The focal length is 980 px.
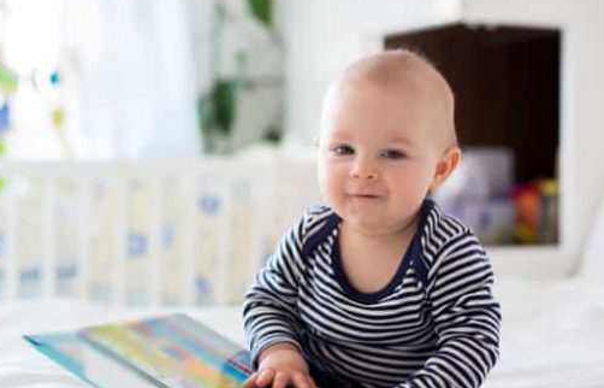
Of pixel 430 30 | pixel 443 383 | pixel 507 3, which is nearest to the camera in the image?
pixel 443 383

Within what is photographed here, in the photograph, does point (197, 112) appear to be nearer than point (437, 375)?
No

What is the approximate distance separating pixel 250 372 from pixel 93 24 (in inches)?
69.2

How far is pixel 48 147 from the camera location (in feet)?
8.70

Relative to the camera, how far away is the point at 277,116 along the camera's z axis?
3.08m

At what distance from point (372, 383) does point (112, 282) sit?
1.21 metres

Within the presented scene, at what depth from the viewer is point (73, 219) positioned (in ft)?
7.55

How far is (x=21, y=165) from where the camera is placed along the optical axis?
2025mm

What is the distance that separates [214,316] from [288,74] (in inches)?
63.1

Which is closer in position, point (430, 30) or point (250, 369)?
point (250, 369)

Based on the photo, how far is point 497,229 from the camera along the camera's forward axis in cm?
241

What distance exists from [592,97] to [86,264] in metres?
1.23

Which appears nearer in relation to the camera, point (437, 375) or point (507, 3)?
point (437, 375)

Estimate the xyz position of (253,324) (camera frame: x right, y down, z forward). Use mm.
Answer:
(-51, 136, 1024)

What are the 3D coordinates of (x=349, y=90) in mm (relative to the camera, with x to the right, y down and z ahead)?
(47, -101, 972)

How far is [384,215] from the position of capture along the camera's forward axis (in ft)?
3.20

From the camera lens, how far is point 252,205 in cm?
220

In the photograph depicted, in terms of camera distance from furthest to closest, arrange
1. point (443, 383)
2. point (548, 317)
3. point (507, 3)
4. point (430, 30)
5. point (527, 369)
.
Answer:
point (430, 30)
point (507, 3)
point (548, 317)
point (527, 369)
point (443, 383)

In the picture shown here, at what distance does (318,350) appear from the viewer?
3.37 ft

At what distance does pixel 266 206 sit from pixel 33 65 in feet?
2.85

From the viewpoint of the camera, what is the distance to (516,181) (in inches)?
104

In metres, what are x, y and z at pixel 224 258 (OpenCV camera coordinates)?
(-0.17, 0.14, 2.13)

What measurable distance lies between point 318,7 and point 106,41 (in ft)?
2.02
